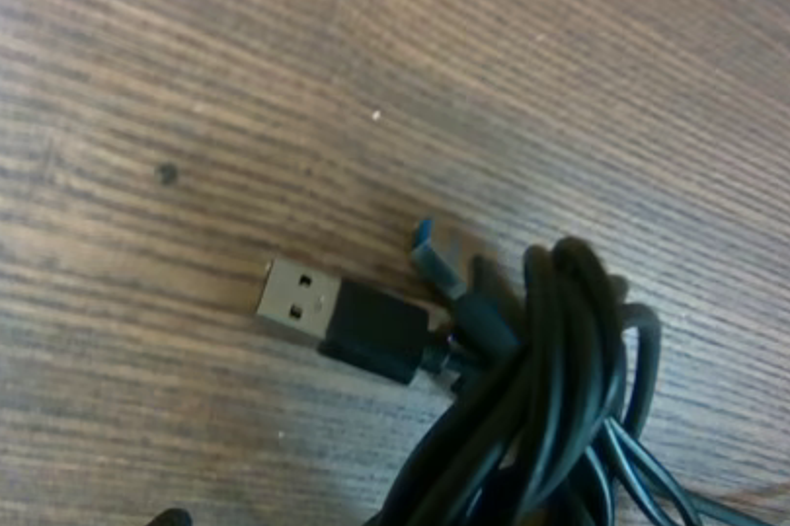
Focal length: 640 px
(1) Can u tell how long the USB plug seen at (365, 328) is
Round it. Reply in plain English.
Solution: At its longest, the USB plug seen at (365, 328) measures roughly 3 centimeters.
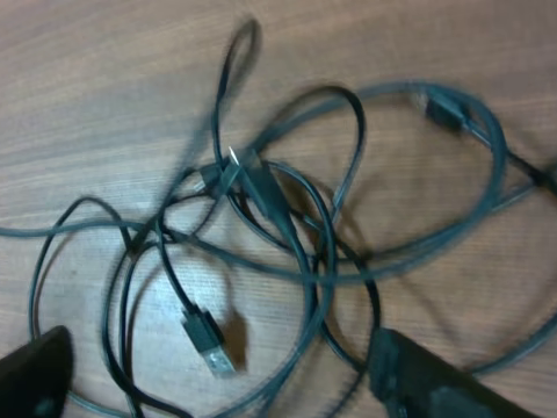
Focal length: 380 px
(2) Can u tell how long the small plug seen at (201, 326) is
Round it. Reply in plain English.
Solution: At its longest, the small plug seen at (201, 326) measures roughly 3 centimeters.
